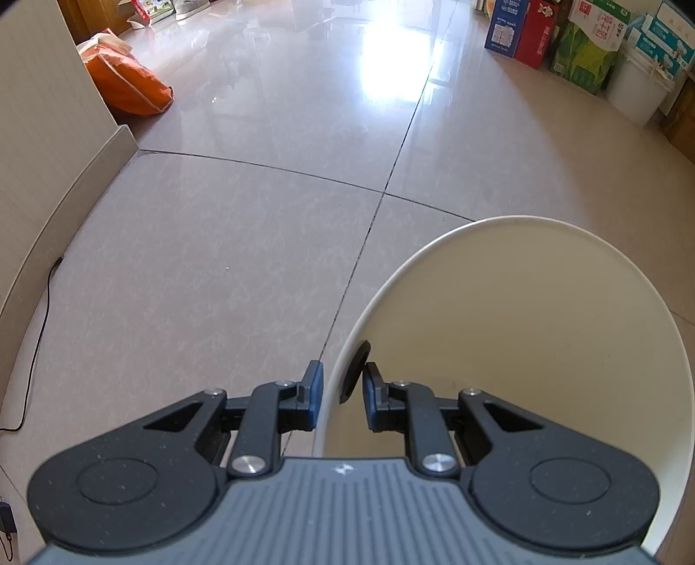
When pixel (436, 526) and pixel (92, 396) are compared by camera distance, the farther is pixel (92, 396).
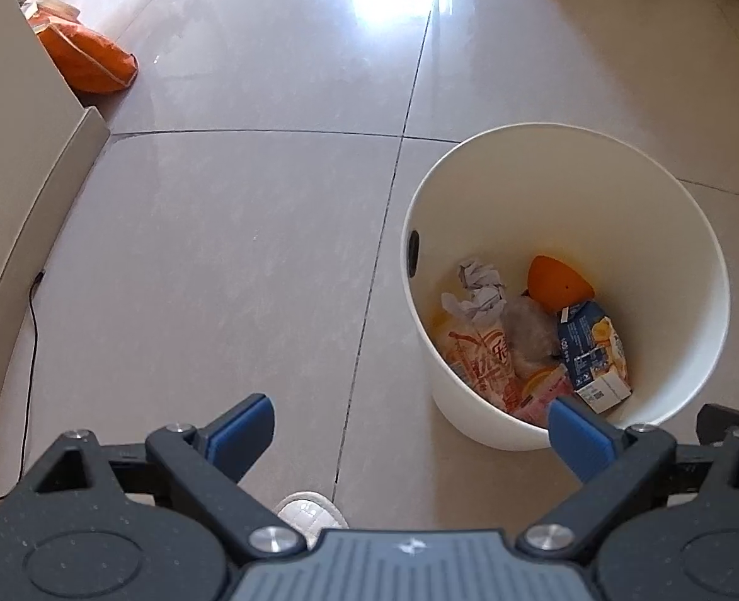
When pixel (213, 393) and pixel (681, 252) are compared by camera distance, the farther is pixel (213, 393).
